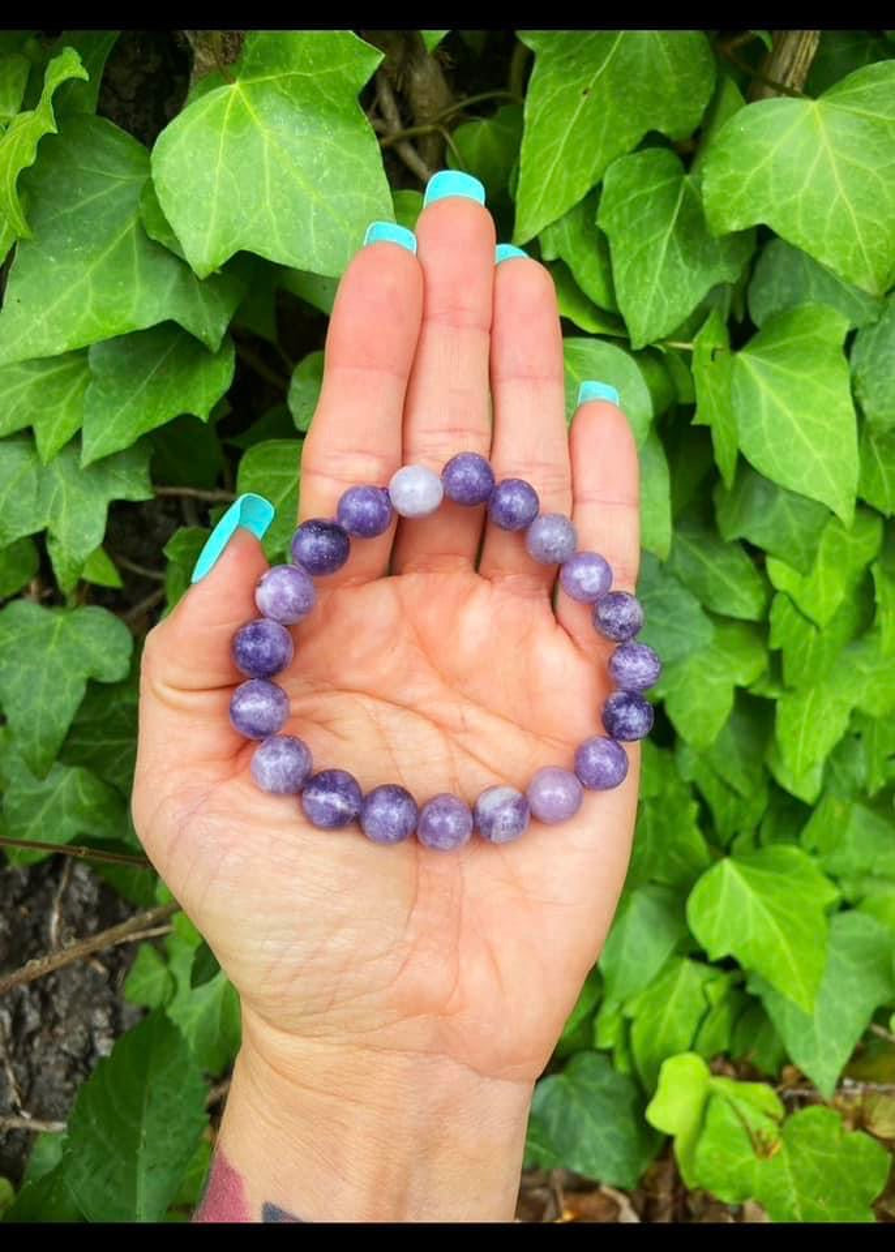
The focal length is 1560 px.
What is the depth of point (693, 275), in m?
0.33
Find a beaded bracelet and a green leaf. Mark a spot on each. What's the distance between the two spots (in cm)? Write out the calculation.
Beaded bracelet: at (394, 801), depth ≈ 31.4 cm
Green leaf: at (275, 157), depth ≈ 30.0 cm
Offset across the image ≈ 12.7 cm
Depth offset = 31.4 - 30.0 = 1.4 cm
Total distance = √(offset across the image² + depth offset²) = √(12.7² + 1.4²) = 12.8 cm
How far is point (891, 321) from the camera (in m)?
0.34
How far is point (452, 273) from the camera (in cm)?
31.8
